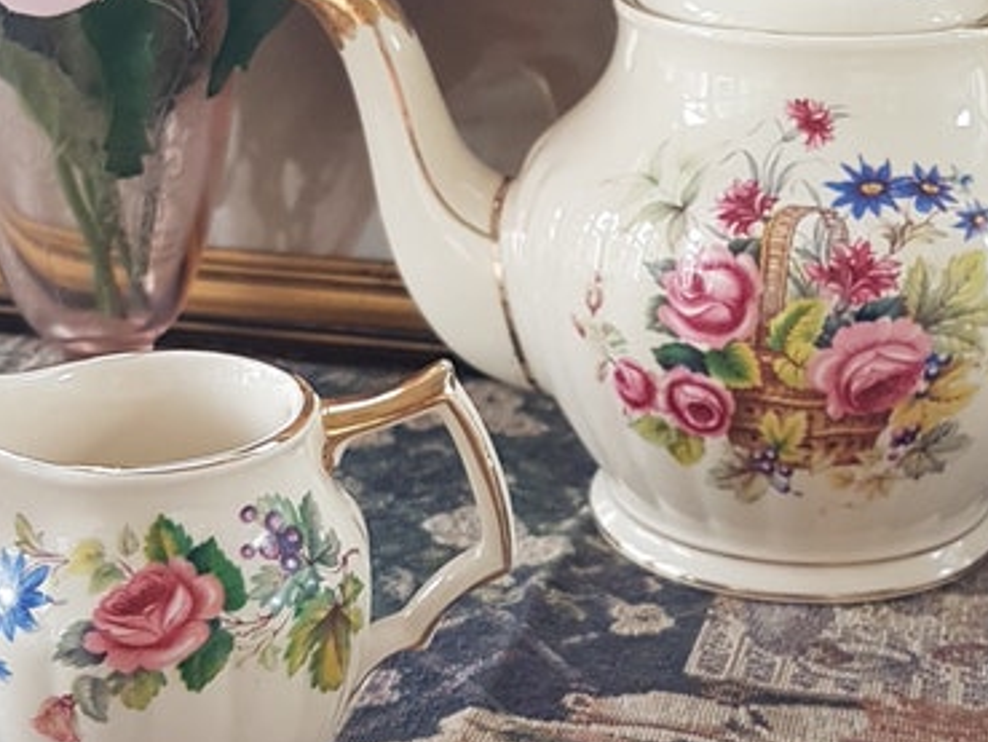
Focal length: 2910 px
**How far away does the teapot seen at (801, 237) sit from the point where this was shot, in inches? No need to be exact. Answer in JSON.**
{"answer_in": 26}

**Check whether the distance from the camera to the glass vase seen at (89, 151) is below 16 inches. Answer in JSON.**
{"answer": false}

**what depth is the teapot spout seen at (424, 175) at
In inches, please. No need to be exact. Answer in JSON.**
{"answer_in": 28}

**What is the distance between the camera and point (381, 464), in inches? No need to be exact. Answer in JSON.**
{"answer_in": 30}

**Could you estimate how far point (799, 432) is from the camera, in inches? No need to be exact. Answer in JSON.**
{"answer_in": 27}

